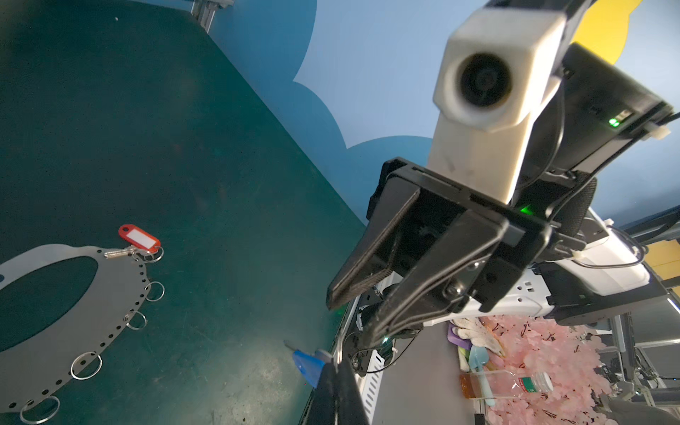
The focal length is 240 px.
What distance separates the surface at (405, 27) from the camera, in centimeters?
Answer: 48.6 centimeters from the camera.
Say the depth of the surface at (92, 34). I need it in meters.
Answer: Depth: 0.390 meters.
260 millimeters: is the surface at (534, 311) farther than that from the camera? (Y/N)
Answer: Y
